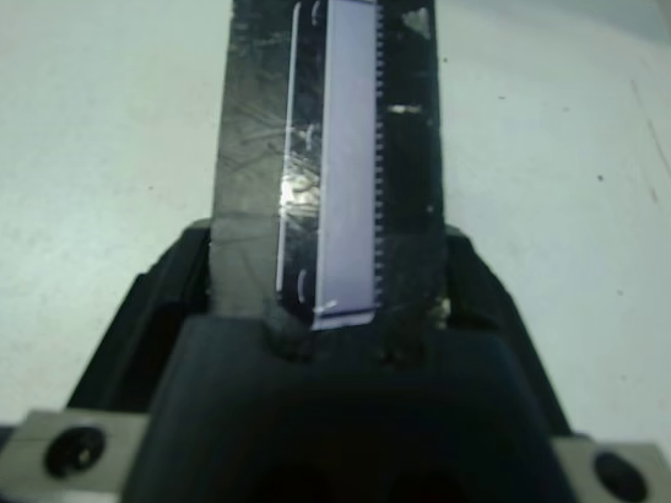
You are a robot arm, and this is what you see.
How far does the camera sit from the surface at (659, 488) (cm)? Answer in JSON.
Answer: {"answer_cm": 4.8}
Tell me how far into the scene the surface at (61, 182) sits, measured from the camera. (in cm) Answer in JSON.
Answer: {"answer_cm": 10.8}
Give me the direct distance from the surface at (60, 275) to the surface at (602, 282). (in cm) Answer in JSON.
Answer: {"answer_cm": 19.8}
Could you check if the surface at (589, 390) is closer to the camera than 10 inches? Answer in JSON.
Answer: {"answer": true}
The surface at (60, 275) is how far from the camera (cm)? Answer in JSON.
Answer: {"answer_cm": 9.9}
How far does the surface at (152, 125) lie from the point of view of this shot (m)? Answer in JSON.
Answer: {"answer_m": 0.123}
